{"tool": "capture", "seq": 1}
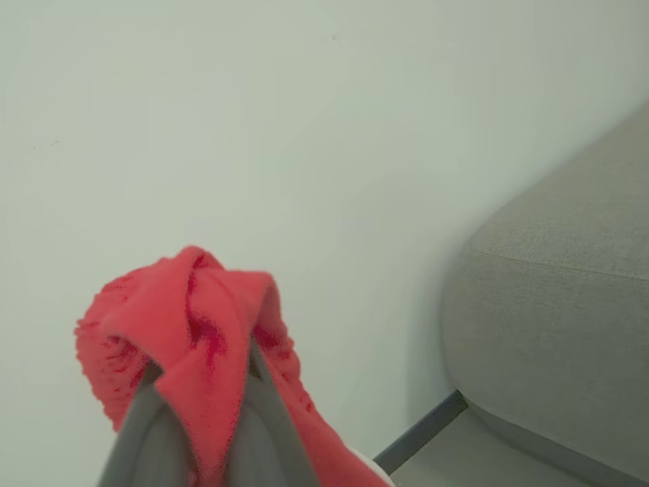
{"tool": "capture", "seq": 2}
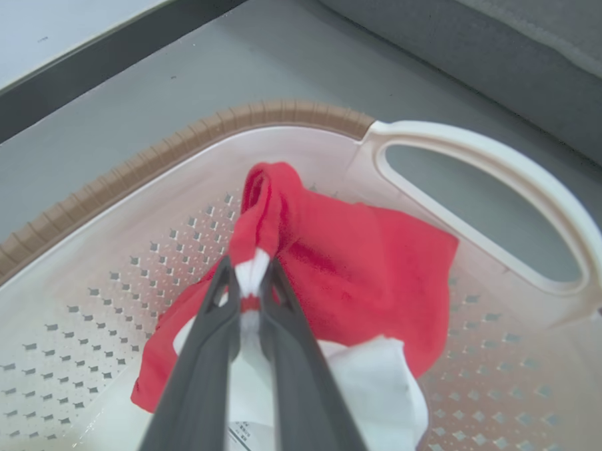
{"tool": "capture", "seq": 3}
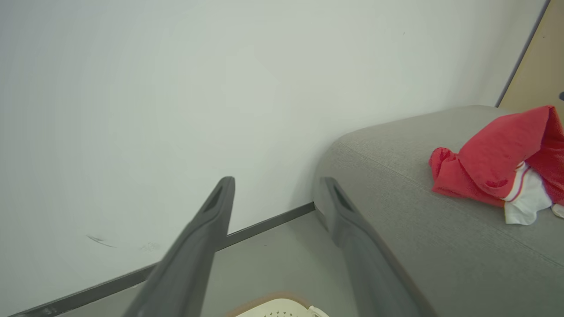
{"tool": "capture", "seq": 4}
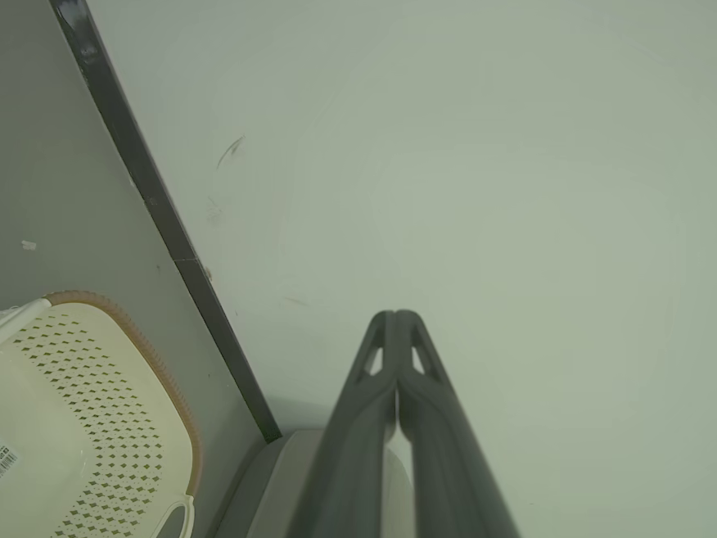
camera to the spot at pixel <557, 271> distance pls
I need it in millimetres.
476 mm
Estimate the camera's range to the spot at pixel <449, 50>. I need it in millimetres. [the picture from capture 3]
781 mm
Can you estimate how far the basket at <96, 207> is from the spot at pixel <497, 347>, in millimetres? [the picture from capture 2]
191 mm
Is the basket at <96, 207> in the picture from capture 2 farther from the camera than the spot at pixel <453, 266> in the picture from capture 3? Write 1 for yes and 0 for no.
0
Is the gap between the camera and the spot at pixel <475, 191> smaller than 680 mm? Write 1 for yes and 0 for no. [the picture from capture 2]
1
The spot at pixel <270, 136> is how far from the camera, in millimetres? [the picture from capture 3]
544 mm
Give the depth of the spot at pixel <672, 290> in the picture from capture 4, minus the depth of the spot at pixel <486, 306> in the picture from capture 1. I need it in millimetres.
-167 mm
